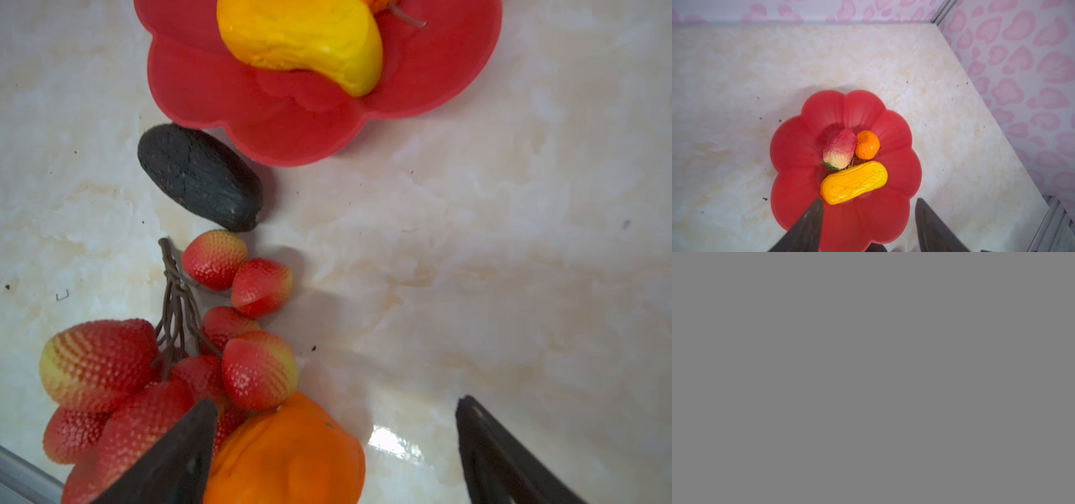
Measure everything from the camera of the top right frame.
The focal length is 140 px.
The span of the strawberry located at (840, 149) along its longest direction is 7 cm.
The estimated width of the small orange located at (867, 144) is 4 cm.
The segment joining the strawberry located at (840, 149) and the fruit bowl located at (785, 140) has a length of 8 cm.
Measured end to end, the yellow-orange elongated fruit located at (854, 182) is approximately 11 cm.
